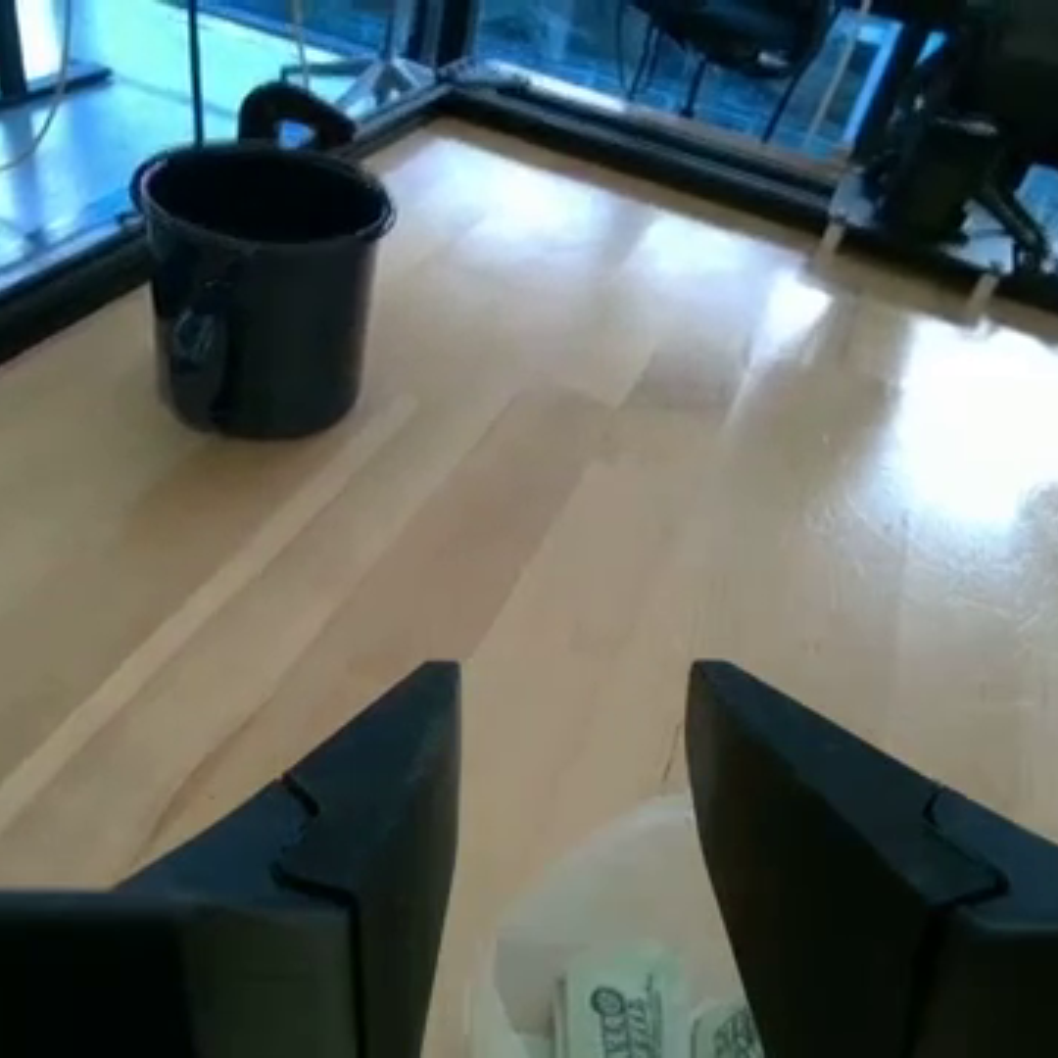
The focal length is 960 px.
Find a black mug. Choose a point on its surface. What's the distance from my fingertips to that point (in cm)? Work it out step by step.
Where the fingertips would meet: at (546, 703), depth: about 11.0 cm
Black mug: at (268, 218), depth: about 41.6 cm
Ahead = object depth - fingertip depth = 41.6 - 11.0 = 30.6 cm
Right of the fingertips: about -9.3 cm
Down from the fingertips: about -15.8 cm
Distance = sqrt(ahead^2 + right^2 + down^2) = sqrt(30.6^2 + (-9.3)^2 + (-15.8)^2) = 35.7 cm
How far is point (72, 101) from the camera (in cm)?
275.0
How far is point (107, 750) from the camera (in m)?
0.274
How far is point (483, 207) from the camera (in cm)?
62.6
